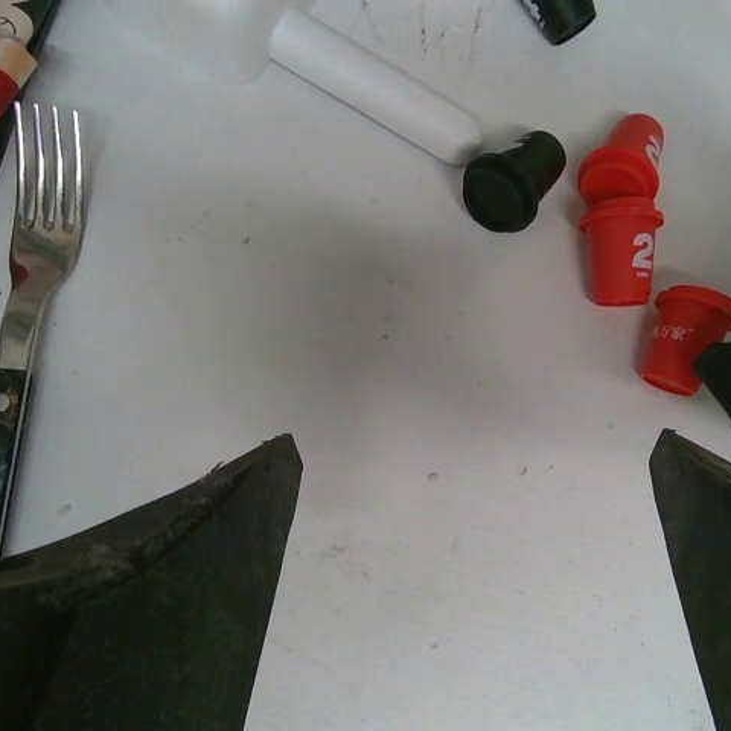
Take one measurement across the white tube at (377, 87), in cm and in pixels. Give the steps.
Actual size ≈ 2.5 cm
Endpoints: (362, 113), (391, 65)
Size in pixels = √((391 − 362)² + (113 − 65)²) = 56 px
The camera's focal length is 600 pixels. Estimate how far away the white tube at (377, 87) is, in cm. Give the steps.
Depth = focal length × actual size ÷ size in pixels = 600 × 2.5 ÷ 56 = 26.8 cm
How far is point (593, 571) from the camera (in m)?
0.25
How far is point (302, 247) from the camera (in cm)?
25.2
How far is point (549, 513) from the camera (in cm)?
25.1
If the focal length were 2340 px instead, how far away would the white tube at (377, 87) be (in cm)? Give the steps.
Depth = focal length × actual size ÷ size in pixels = 2340 × 2.5 ÷ 56 = 104.5 cm
